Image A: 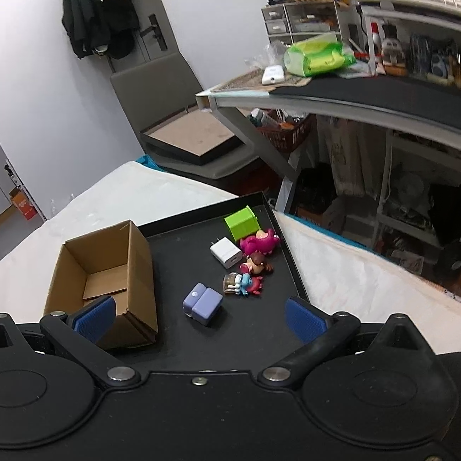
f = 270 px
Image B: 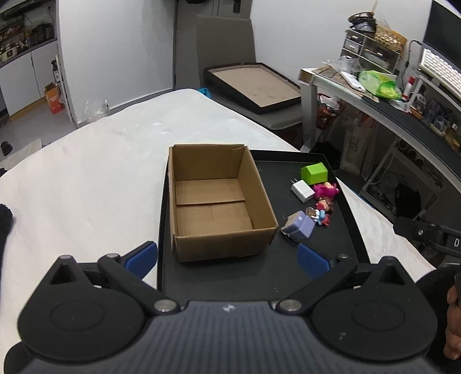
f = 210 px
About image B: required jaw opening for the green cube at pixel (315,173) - 1.8 inches
